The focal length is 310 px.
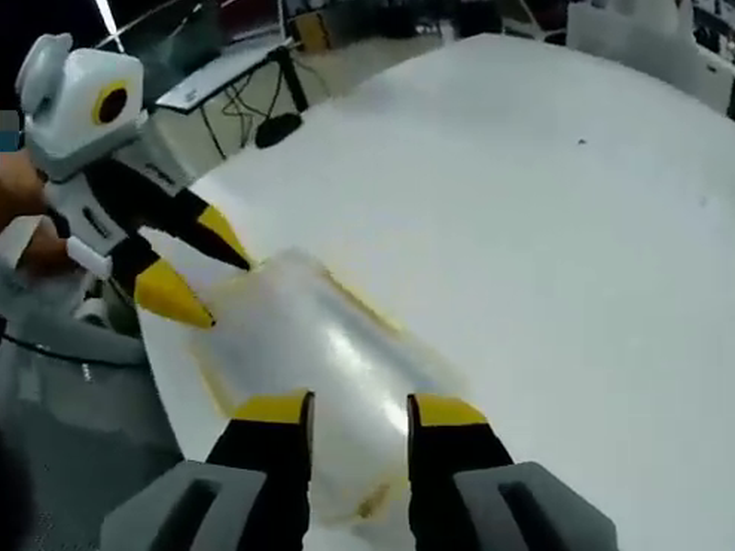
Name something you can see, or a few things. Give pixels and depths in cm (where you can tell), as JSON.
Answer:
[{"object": "container", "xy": [313, 340], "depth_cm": 25.9}, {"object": "grey chair", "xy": [60, 370]}]

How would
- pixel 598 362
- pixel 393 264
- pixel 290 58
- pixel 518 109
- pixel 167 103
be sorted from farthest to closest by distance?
pixel 290 58 > pixel 167 103 > pixel 518 109 > pixel 393 264 > pixel 598 362

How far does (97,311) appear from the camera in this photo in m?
0.495

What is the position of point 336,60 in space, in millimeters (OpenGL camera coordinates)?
(-368, 2748, -3346)

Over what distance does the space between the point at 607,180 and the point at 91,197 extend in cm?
48.6

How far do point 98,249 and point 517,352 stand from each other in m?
0.278

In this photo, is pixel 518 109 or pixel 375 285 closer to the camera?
pixel 375 285

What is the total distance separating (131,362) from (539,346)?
1.304 ft

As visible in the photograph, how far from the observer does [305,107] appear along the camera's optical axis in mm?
774

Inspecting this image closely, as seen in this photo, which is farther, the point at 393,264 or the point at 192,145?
the point at 192,145

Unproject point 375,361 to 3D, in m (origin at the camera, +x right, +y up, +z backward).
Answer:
(0.007, -0.066, -0.237)

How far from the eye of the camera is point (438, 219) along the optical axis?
1.015ft

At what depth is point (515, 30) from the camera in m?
1.573

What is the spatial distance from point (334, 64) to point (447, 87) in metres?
3.551

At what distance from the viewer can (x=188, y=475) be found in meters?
0.051

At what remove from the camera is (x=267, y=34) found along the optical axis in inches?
19.20

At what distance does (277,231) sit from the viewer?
1.165 ft

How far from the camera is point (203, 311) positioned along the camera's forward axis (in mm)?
154
